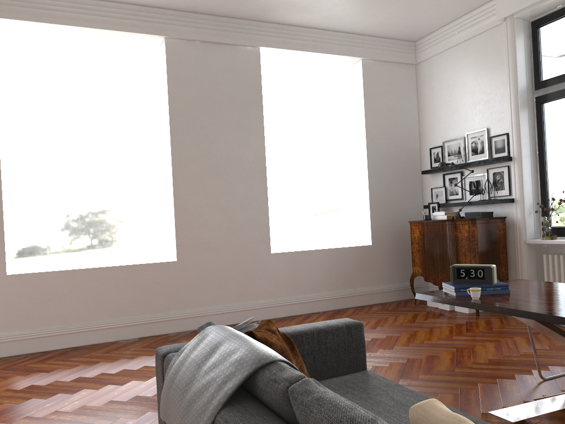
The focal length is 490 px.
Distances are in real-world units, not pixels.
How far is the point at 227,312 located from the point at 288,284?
93 cm

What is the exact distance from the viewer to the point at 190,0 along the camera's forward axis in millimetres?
5866

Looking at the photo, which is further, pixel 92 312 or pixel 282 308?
pixel 282 308

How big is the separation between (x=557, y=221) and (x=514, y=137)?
3.77 feet

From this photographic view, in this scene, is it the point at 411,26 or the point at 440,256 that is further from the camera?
the point at 411,26

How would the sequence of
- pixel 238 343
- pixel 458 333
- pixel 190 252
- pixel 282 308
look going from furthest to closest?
pixel 282 308
pixel 190 252
pixel 458 333
pixel 238 343

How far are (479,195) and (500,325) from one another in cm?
193

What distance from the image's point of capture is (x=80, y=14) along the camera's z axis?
18.5 feet

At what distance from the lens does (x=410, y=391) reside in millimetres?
2515

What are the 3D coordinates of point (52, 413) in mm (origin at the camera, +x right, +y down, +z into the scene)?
(-1652, 1370, 3509)

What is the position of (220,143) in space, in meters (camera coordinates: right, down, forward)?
(-0.80, -1.03, 6.34)

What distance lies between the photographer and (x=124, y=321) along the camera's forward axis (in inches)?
228

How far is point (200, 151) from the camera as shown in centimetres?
623

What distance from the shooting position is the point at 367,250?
7252 millimetres

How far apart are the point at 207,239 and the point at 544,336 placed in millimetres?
3937

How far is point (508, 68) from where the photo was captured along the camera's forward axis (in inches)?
241

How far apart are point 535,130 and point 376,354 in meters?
3.67

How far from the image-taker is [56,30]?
569cm

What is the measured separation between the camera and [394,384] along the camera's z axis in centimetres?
262

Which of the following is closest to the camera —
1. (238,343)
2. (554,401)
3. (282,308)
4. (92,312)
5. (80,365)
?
(238,343)

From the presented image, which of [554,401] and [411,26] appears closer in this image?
[554,401]

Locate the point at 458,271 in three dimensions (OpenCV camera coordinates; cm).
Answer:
(116, 32, 323)

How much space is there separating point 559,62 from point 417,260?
9.95ft
